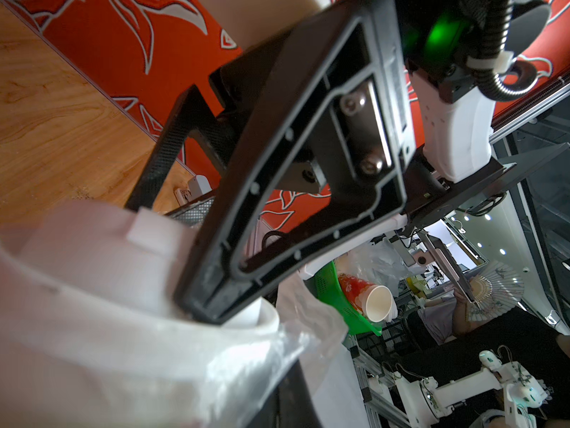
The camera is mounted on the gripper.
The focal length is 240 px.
(1) Is the surface at (148,37) more than 30 cm from where the picture was taken?
[A] Yes
[B] No
Solution: A
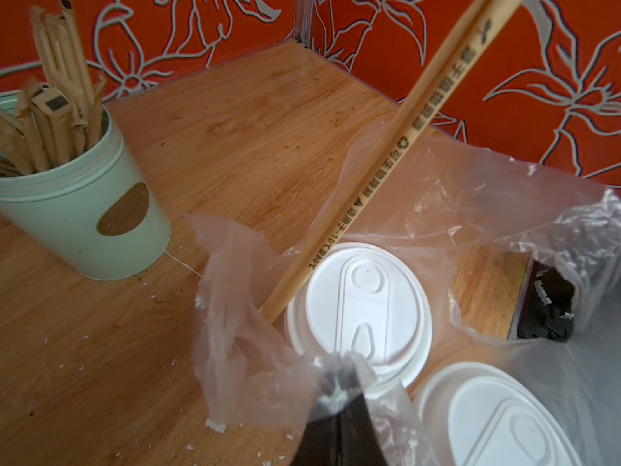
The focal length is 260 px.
(2) Is the surface at (283,157) more than 30 cm from where the picture was taken?
[A] No
[B] Yes
Solution: B
